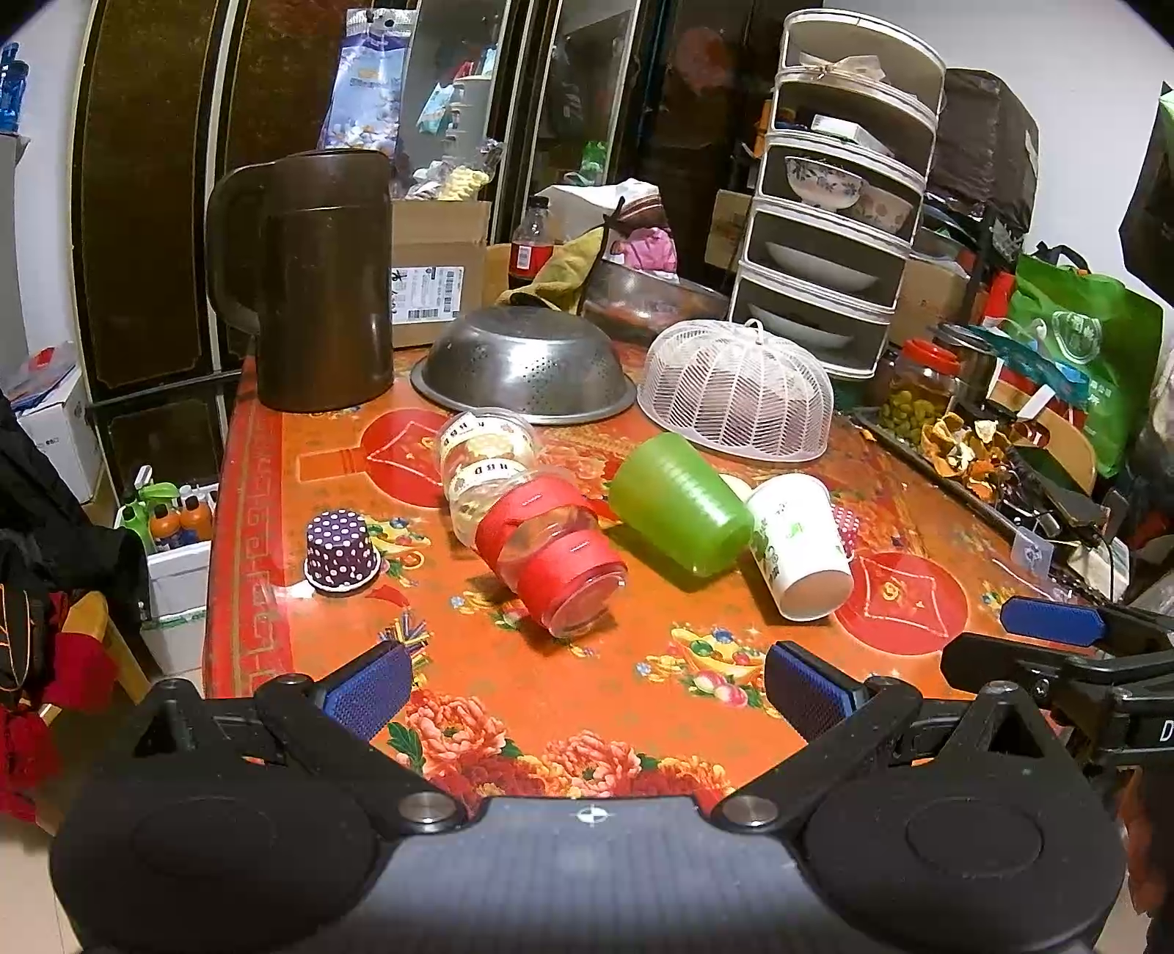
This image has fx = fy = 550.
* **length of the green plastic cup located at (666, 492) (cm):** 10
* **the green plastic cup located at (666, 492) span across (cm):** 6
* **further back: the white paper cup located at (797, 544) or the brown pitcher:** brown pitcher
